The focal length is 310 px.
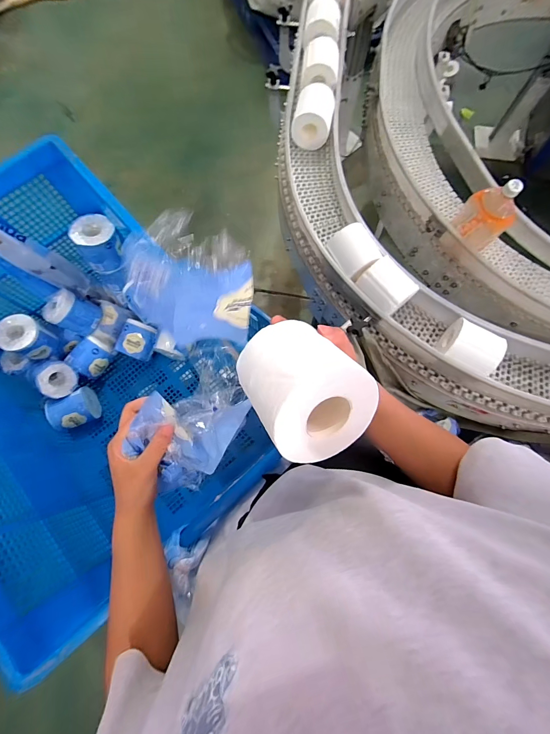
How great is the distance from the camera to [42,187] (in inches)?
27.64

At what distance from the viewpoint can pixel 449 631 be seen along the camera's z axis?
0.186 m

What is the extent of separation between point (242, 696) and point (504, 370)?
33.27 inches

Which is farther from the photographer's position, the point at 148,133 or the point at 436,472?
the point at 148,133

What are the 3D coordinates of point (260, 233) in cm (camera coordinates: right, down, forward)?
(-8.8, -82.9, 193.8)

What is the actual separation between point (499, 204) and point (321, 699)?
880 millimetres

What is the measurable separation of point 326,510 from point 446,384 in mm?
590

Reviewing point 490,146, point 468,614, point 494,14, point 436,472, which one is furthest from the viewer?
point 490,146

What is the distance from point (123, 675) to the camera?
1.003 ft

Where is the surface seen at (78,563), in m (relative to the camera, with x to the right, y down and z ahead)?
(-0.405, 0.405, 0.643)

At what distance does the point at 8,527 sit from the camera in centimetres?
57.5

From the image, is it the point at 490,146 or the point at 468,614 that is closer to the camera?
the point at 468,614

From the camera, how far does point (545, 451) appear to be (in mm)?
828

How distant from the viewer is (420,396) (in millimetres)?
854

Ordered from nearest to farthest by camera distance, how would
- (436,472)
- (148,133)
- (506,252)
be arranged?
1. (436,472)
2. (506,252)
3. (148,133)

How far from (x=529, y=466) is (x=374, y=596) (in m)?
0.215

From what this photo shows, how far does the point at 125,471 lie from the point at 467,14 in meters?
1.748

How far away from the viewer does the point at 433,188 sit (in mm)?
890

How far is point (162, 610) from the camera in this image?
0.379 m

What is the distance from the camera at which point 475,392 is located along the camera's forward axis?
29.62 inches

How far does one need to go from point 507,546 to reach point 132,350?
3.177 feet

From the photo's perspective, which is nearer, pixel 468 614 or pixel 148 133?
pixel 468 614

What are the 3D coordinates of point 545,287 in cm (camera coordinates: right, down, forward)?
(72.0, -21.0, 83.0)
